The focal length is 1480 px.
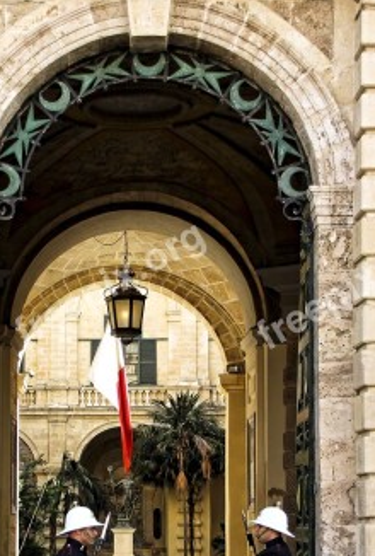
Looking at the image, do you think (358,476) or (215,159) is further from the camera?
(215,159)

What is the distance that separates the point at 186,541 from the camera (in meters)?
46.8

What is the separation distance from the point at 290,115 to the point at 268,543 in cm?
319

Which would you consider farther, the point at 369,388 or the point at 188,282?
the point at 188,282

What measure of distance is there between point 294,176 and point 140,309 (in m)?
5.00

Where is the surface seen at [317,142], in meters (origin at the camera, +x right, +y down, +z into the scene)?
(0.92, -0.95, 10.46)

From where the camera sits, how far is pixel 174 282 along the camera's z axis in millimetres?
23022

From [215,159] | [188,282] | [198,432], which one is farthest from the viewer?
[198,432]

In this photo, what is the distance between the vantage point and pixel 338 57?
10572mm

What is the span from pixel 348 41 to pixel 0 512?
8.28 metres

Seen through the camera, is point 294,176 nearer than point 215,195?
Yes

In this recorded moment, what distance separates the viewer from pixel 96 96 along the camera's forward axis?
1540 centimetres

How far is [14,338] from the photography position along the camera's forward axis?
704 inches

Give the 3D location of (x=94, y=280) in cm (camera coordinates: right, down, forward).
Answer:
(-154, 4, 2440)

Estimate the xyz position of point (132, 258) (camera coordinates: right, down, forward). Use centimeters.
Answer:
(-90, -32, 2393)

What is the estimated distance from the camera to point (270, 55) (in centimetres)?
1057

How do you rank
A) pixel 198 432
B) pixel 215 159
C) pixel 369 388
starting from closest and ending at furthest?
pixel 369 388
pixel 215 159
pixel 198 432

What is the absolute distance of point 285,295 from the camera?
16368mm

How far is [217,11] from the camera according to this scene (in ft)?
34.6

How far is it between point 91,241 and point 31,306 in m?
1.52

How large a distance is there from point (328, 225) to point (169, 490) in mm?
37570

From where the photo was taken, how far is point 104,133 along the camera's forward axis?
54.7 ft

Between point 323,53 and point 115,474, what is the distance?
38.0 m
